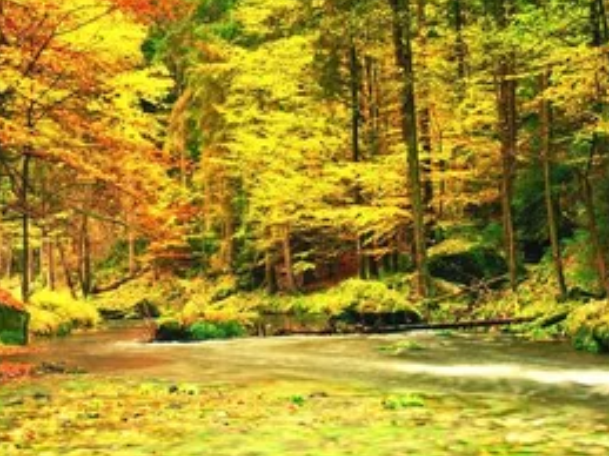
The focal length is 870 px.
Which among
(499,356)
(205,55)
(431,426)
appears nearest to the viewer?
(431,426)

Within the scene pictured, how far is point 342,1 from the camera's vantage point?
2617 centimetres

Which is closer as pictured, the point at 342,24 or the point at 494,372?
the point at 494,372

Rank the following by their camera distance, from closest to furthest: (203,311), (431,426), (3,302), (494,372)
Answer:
(431,426)
(494,372)
(3,302)
(203,311)

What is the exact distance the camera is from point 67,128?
20806 mm

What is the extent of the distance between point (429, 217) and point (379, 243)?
4.15m

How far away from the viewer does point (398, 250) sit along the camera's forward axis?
96.1 feet

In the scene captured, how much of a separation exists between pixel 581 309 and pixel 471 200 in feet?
37.4

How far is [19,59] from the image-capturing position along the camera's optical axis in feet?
48.4

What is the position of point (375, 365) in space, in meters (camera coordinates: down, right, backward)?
(2.16, 1.11, -13.40)

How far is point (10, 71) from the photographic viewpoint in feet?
45.8

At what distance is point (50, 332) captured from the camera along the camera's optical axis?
89.1 feet

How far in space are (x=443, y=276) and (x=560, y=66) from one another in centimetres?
1008

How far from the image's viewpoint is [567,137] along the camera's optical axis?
67.3ft

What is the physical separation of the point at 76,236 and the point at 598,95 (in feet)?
102

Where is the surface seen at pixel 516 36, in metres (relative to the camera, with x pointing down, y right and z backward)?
(-4.09, 4.57, -18.85)

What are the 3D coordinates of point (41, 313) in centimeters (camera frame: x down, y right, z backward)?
(270, -812, -2720)

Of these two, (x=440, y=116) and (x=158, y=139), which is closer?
(x=440, y=116)

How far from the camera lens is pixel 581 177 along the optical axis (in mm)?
20886

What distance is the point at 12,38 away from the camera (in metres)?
15.3

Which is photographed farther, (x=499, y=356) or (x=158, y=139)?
(x=158, y=139)

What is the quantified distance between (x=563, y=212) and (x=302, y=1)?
10.1m

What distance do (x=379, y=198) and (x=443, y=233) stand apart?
2571 mm
